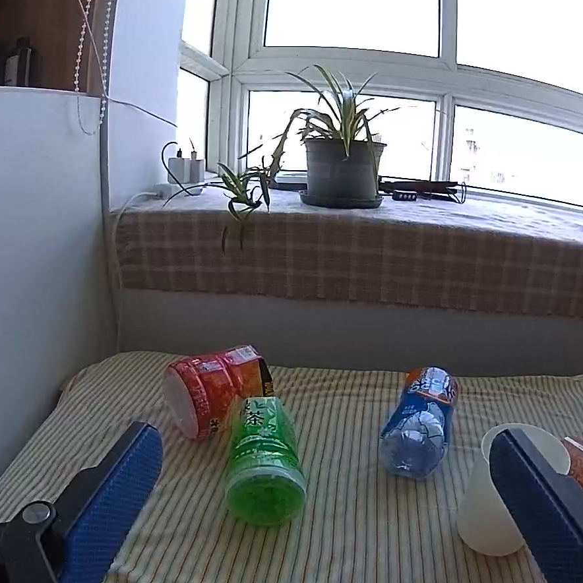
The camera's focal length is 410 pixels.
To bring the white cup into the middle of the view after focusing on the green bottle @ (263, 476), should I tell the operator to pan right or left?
Right

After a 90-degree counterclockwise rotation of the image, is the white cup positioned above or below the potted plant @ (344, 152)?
Above

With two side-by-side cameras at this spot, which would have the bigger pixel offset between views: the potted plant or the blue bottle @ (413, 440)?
The blue bottle

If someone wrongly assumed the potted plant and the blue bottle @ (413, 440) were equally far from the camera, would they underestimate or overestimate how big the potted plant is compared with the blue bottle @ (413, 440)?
Underestimate

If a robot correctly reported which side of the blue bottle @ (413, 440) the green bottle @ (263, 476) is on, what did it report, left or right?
Left

